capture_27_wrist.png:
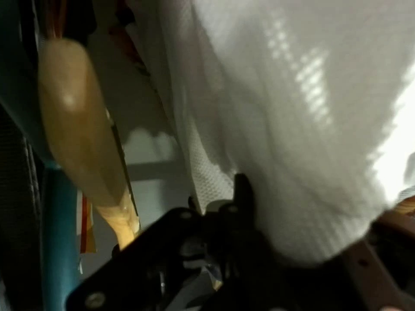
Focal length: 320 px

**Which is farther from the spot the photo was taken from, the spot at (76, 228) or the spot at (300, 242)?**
The spot at (76, 228)

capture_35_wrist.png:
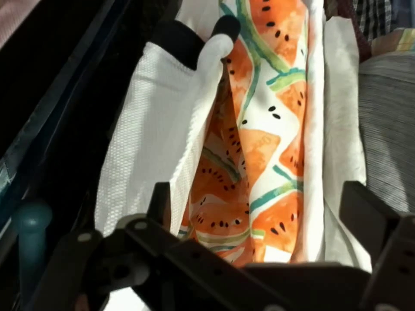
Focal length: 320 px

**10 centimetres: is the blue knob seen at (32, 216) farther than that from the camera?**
Yes

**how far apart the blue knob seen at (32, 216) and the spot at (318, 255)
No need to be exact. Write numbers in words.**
Twenty-one centimetres

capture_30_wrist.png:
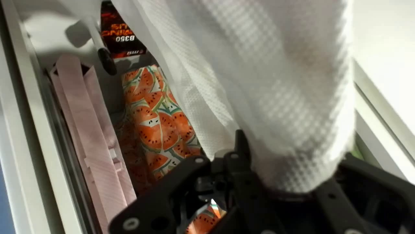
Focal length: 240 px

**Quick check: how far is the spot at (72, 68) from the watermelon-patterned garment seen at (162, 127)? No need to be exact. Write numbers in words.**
Twenty-six centimetres

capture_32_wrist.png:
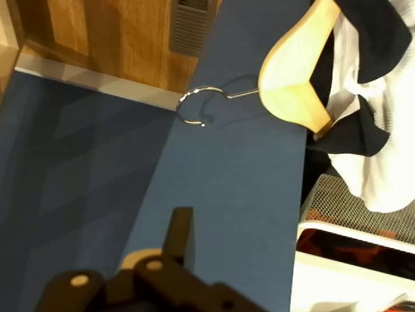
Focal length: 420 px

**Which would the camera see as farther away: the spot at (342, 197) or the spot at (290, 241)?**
The spot at (342, 197)

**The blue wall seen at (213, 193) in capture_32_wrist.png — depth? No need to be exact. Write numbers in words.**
Thirty-five centimetres

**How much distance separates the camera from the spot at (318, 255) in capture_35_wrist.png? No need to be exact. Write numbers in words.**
Twenty-four centimetres

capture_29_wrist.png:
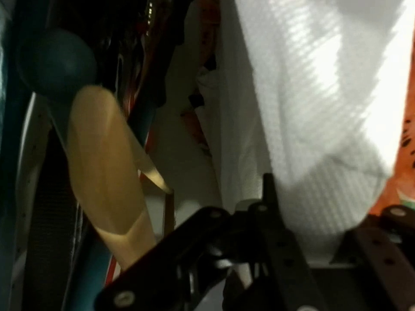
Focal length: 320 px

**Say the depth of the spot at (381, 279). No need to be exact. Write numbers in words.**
Eight centimetres

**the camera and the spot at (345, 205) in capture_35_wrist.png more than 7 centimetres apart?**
Yes

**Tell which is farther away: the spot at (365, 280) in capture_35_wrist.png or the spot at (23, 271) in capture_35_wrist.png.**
The spot at (23, 271) in capture_35_wrist.png

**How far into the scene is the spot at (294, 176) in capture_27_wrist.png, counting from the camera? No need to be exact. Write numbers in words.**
Ten centimetres

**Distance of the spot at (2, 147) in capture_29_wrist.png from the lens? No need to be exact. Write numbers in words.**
Fifteen centimetres

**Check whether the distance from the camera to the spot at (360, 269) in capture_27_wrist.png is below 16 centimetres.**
Yes

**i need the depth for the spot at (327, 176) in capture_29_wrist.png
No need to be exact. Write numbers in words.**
Ten centimetres

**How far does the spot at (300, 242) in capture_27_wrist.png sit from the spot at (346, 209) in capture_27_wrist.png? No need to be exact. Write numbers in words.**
Two centimetres

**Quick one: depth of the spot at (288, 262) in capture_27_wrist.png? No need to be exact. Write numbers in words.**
Ten centimetres

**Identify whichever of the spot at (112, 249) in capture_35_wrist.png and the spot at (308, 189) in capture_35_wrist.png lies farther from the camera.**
The spot at (308, 189) in capture_35_wrist.png

